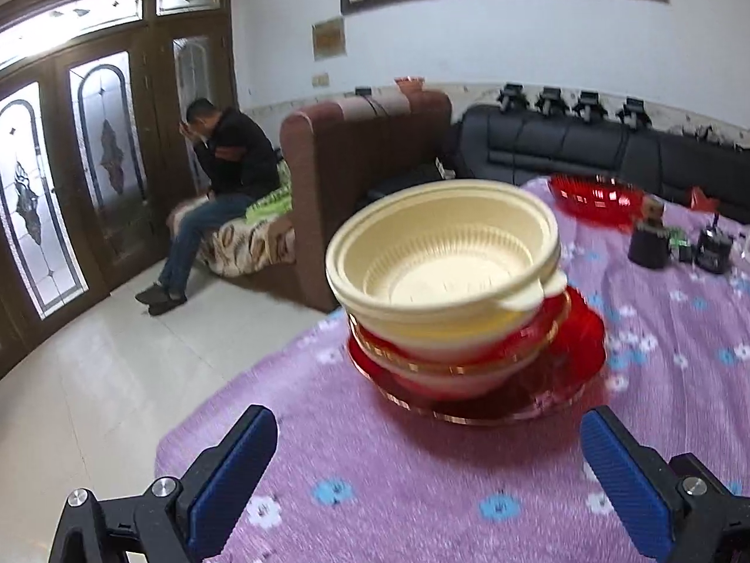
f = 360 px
Q1. Measured side to side, is the cream ribbed plastic bowl located at (439, 260) larger than 6 cm? (yes/no)
A1. yes

Q2. Find which of the cream ribbed plastic bowl located at (439, 260) and the red-rimmed bowl located at (606, 194) lies farther from the camera.
A2. red-rimmed bowl

Q3. I'd like to know the distance between the cream ribbed plastic bowl located at (439, 260) and the red-rimmed bowl located at (606, 194). [centimetres] Digits only.
A3. 53.6

Q4. What's the range from the camera to the red plate located at (560, 375) in centimetres? Digits only.
A4. 26.9

